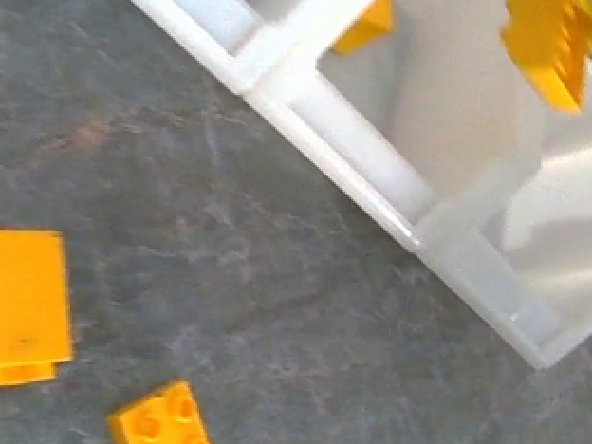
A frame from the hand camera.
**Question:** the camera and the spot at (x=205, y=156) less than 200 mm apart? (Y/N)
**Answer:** N

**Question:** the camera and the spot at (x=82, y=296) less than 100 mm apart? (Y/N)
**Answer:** N

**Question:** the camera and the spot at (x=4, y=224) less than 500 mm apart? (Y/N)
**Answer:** Y

